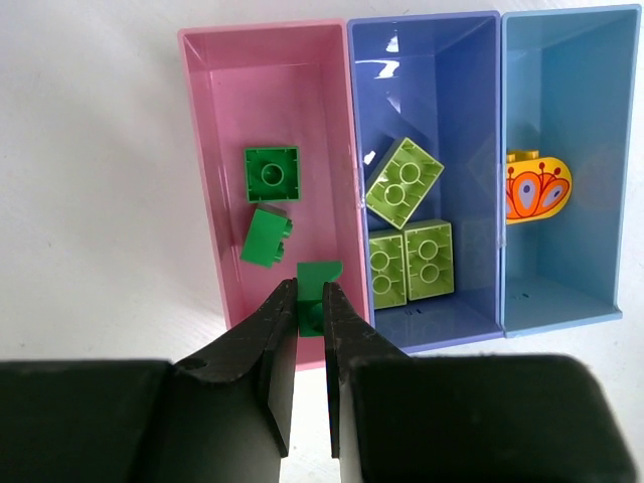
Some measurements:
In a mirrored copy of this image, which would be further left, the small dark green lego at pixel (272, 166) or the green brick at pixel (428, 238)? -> the green brick
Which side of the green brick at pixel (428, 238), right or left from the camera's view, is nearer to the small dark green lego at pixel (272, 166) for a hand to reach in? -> left
